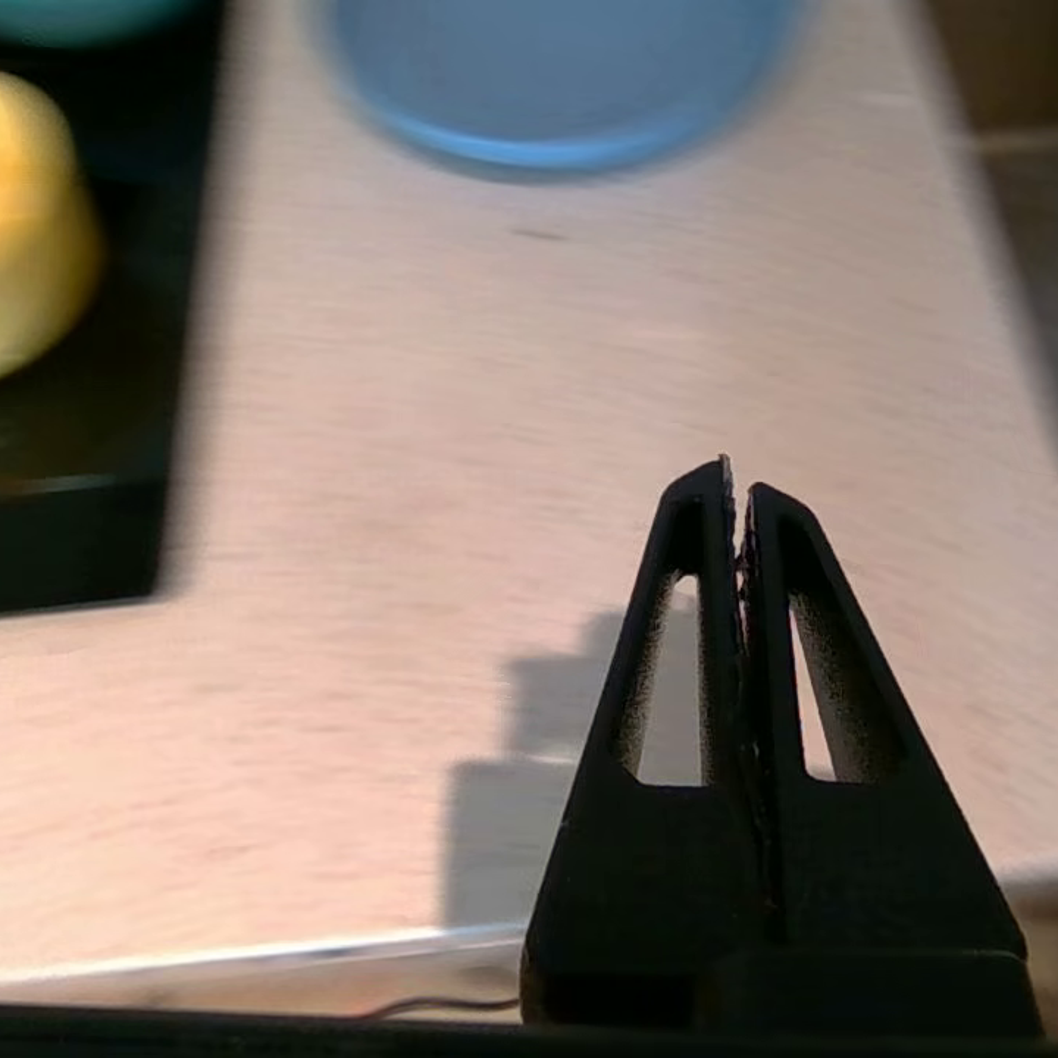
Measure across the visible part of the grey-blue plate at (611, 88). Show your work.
Physical span ≈ 15.4 cm
Edge pixels: (351, 88), (760, 88)
Span in the image = 760 - 351 = 409 px
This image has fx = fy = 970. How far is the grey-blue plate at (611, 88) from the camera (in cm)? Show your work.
Depth = focal length · physical span / span in the image = 970 · 15.4 / 409 = 36.5 cm
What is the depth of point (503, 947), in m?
0.260
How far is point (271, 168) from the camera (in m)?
0.366
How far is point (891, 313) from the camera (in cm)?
34.0
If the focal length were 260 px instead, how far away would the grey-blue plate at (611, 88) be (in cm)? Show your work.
Depth = focal length · physical span / span in the image = 260 · 15.4 / 409 = 9.8 cm
